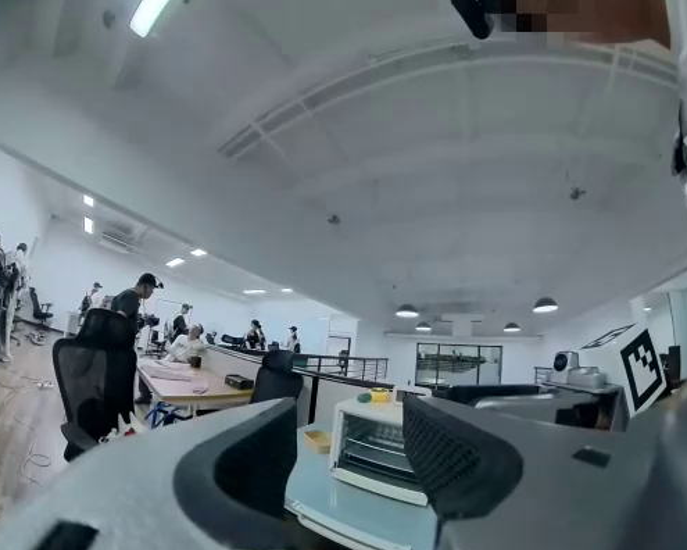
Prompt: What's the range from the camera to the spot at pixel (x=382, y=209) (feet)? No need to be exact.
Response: ~12 ft

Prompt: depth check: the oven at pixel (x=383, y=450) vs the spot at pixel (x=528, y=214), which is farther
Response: the spot at pixel (x=528, y=214)

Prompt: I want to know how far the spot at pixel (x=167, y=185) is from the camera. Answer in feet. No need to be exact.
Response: ~6 ft

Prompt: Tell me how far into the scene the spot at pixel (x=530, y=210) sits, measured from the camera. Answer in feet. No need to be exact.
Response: ~9 ft

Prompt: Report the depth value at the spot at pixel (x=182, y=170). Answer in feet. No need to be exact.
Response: ~7 ft

